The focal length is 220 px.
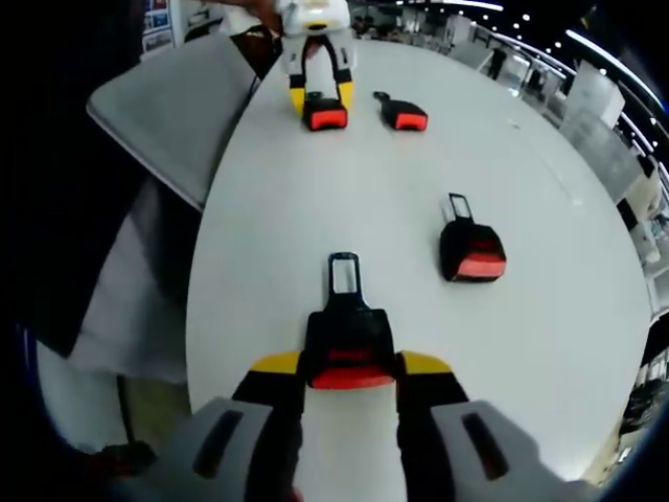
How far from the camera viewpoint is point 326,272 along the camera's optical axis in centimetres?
16.0

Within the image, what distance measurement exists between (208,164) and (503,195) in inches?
14.65

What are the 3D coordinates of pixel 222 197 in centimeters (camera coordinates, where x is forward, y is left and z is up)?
(19.5, 12.1, 5.9)

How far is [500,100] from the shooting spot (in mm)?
479

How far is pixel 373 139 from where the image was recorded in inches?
9.63

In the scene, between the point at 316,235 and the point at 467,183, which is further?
the point at 467,183

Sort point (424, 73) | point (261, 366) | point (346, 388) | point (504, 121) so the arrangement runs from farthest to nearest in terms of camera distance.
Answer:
point (424, 73) → point (504, 121) → point (346, 388) → point (261, 366)

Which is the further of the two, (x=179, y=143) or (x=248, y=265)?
(x=179, y=143)

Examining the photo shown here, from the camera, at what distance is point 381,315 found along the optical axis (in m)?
0.128

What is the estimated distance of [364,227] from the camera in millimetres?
180

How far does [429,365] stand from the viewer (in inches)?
3.39

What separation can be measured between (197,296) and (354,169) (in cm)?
18.8

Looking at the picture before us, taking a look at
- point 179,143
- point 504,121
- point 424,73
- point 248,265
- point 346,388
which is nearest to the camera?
point 346,388

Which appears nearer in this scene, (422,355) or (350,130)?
(422,355)

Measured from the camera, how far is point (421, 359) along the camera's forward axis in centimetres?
9.3

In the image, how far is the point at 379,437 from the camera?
0.348 feet

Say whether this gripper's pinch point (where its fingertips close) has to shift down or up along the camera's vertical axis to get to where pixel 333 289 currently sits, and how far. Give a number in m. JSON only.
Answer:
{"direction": "up", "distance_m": 0.039}

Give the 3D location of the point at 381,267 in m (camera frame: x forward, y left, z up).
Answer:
(0.164, -0.029, -0.009)

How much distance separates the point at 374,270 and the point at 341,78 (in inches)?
10.01

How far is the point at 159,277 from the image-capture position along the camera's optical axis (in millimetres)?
190

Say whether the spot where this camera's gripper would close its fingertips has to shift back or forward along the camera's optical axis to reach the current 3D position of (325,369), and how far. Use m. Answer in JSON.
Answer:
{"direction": "back", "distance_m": 0.020}

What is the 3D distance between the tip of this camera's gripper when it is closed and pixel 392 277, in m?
0.066

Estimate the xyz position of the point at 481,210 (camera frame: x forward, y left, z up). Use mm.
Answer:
(197, -148, 47)

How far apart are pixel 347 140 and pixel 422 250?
0.531ft

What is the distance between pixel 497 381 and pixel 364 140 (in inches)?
11.17

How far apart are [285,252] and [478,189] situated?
8.61 inches

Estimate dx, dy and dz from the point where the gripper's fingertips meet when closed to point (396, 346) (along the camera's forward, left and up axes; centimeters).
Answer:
(1.1, -3.3, 0.0)
